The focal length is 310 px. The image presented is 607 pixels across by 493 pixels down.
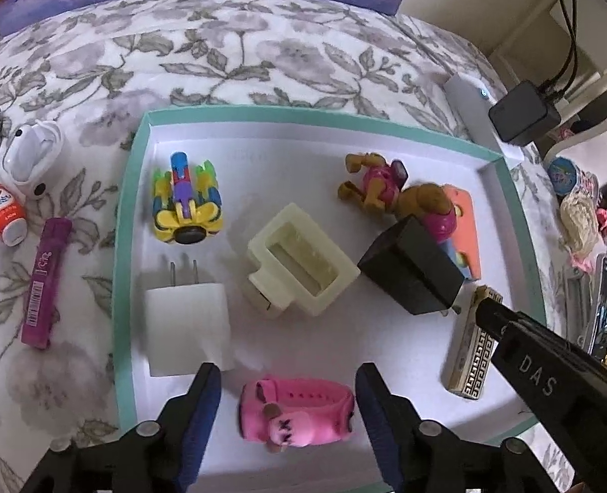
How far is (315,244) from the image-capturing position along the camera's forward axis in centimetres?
15.3

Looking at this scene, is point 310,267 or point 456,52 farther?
point 456,52

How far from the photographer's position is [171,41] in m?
0.22

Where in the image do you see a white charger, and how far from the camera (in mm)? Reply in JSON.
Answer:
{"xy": [187, 330], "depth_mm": 128}

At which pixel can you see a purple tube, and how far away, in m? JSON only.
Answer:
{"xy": [44, 283], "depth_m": 0.132}

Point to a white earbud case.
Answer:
(34, 155)

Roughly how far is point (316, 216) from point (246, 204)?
44mm

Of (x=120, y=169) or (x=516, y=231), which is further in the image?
(x=516, y=231)

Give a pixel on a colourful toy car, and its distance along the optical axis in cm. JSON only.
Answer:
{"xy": [187, 203], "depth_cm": 13.8}

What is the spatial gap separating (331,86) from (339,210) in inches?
4.96

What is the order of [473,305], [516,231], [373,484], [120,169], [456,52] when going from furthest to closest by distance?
[456,52] → [516,231] → [473,305] → [120,169] → [373,484]

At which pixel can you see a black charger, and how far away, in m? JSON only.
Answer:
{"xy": [413, 270], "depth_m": 0.153}

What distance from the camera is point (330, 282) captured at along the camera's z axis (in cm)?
15.4

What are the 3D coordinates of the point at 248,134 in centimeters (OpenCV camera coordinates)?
(-3.6, -7.7, 19.9)

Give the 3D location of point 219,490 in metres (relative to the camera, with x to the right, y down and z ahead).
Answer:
(-0.045, 0.133, 0.125)

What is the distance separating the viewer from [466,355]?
0.18 meters

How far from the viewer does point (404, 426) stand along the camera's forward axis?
0.07 meters

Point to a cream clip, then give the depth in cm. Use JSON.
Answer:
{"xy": [302, 260], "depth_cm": 15.5}

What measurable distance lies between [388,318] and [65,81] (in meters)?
0.34

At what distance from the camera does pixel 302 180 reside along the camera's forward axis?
0.20 metres

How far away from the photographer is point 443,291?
154 mm

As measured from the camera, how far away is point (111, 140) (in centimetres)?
18.1

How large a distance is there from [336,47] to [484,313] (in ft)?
0.91
